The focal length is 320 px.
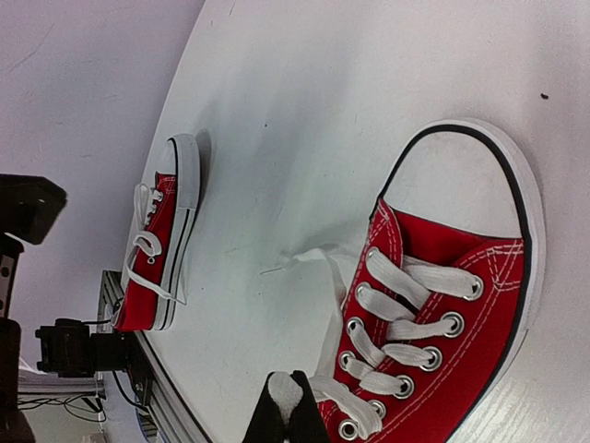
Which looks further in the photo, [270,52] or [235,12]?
[235,12]

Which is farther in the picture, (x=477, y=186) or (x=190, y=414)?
(x=190, y=414)

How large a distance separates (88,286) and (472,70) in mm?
689

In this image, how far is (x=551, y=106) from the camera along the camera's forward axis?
4.59 inches

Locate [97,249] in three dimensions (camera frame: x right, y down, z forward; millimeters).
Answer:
(-373, 54, 543)

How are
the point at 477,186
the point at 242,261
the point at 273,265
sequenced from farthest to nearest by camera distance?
the point at 242,261
the point at 273,265
the point at 477,186

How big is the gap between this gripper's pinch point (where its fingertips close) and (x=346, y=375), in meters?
0.05

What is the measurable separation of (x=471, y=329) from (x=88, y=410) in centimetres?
84.0

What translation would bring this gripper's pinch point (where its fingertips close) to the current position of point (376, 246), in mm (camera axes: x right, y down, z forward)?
(37, -40, 44)

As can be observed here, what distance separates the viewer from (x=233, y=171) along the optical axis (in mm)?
312

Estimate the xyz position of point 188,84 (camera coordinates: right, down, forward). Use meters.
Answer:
(-0.158, -0.217, 0.454)

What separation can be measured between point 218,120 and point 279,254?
19.6 cm

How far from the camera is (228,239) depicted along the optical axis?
302 mm

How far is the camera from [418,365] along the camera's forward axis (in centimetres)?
10.8

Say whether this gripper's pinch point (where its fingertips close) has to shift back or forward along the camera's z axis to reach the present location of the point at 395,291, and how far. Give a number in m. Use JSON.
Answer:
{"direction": "forward", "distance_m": 0.032}

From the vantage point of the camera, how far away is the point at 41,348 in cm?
33.1

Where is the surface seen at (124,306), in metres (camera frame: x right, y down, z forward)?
(-0.195, 0.101, 0.336)

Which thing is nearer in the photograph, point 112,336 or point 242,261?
point 242,261

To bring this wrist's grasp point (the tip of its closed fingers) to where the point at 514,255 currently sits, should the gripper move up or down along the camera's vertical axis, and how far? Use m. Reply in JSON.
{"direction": "up", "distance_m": 0.039}

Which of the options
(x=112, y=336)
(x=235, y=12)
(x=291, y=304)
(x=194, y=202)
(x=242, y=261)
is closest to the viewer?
(x=291, y=304)

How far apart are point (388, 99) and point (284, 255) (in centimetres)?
13.7

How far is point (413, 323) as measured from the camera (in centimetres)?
11.7

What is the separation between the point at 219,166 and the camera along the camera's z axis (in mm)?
333

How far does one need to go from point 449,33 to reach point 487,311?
16.8 centimetres

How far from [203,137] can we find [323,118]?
0.20 m

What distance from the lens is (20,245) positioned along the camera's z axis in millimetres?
144

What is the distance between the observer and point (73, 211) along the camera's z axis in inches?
19.40
